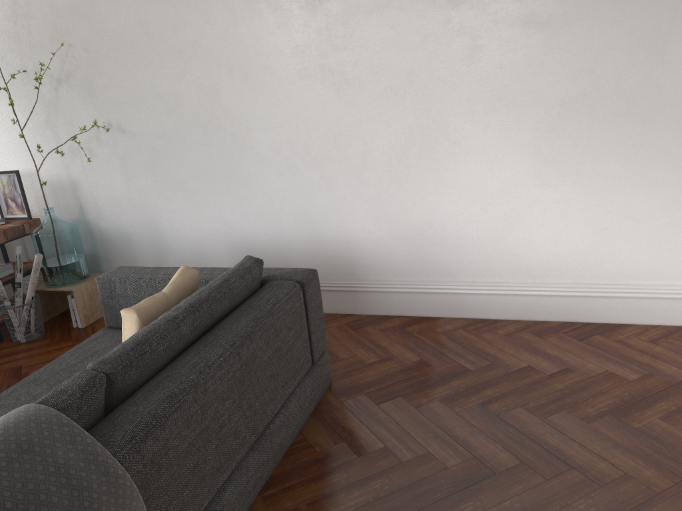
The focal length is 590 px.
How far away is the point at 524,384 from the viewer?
293cm

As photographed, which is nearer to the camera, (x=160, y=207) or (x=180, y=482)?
(x=180, y=482)

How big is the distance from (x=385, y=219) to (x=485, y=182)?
660mm

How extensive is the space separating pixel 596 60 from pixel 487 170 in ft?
2.57

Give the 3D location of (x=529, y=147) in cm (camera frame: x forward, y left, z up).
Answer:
(331, -106, 68)

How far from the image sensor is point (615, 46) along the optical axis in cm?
302

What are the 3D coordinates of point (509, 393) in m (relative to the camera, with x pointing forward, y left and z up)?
(2.86, -0.82, -0.61)

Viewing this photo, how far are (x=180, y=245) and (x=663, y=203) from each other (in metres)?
3.12

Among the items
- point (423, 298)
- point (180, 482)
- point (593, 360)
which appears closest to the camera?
point (180, 482)

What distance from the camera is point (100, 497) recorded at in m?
1.51

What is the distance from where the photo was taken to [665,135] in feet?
10.1

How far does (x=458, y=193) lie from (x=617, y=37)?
114 cm

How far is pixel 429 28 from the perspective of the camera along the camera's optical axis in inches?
129

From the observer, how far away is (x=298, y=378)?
2.75 m

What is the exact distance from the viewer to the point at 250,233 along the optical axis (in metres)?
4.07

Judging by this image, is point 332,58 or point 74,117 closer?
point 332,58

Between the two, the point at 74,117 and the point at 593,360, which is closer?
the point at 593,360

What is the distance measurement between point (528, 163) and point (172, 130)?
7.62ft

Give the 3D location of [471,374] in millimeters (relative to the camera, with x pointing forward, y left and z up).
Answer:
(3075, -678, -552)

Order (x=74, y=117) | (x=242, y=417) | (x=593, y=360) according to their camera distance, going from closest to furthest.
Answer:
(x=242, y=417) → (x=593, y=360) → (x=74, y=117)

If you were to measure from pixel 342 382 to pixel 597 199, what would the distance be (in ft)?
5.70

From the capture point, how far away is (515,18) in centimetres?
312

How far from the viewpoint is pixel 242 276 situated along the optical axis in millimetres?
2610
